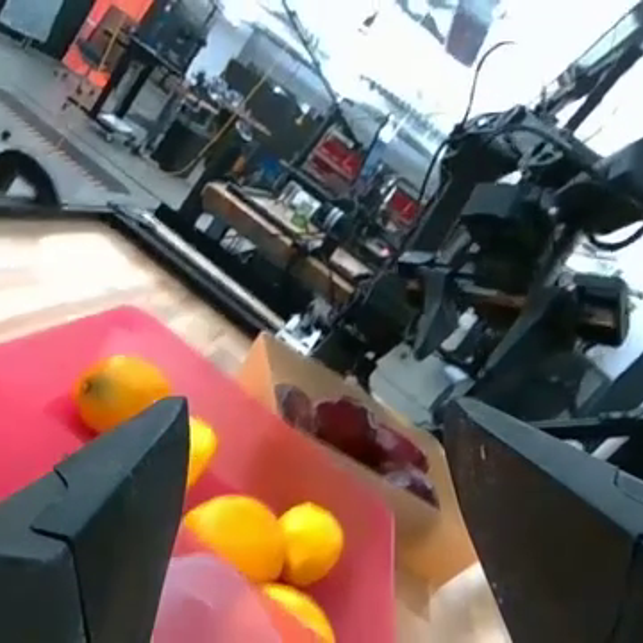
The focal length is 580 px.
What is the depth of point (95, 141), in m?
5.210
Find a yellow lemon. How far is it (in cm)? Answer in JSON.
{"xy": [313, 533], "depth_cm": 38.3}
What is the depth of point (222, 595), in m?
0.262
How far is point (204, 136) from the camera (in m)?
5.464
